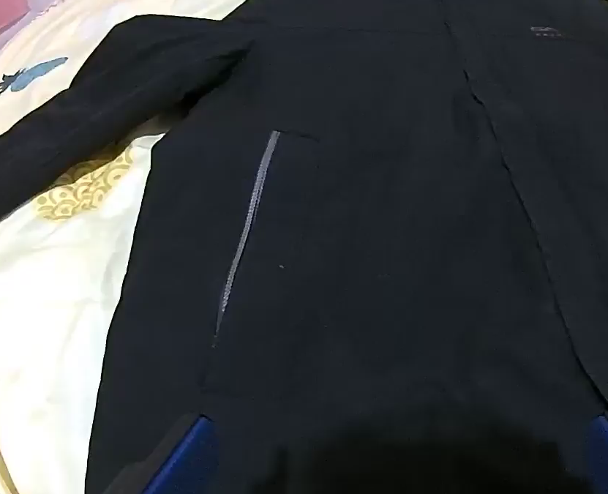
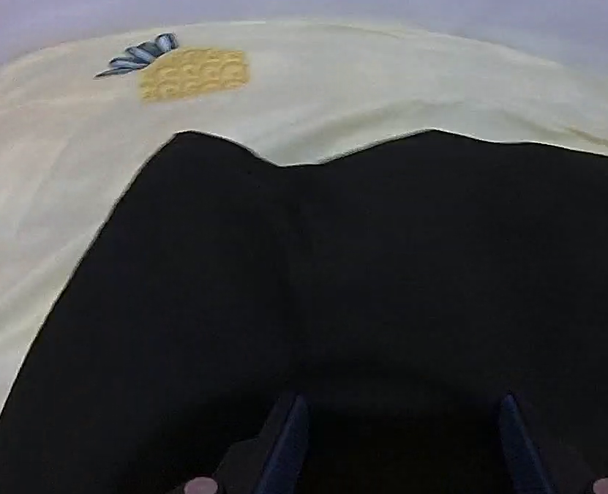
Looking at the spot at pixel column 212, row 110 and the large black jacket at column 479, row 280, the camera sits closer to the large black jacket at column 479, row 280.
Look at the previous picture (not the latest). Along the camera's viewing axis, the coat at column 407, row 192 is 10.0 inches out.
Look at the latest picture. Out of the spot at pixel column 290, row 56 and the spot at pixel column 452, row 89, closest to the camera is the spot at pixel column 452, row 89.
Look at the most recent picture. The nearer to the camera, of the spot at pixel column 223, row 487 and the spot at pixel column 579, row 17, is the spot at pixel column 223, row 487.
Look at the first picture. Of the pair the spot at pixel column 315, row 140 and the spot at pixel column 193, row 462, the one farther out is the spot at pixel column 315, row 140.
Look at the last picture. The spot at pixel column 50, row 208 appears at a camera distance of 11.1 inches.
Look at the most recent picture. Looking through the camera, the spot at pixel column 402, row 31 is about 18.1 inches away.
